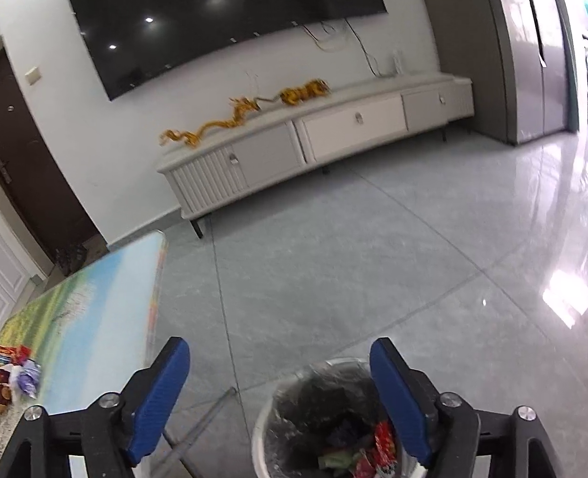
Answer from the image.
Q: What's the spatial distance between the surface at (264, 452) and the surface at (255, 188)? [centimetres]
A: Best guess: 116.9 cm.
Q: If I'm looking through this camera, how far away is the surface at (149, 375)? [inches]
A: Somewhere near 3.1 in.
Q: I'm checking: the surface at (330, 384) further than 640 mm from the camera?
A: No.
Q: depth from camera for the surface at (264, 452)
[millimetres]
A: I'd say 324 mm.
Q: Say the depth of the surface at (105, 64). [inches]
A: It's about 39.0 in away.
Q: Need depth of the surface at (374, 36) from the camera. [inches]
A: Around 54.0 in.
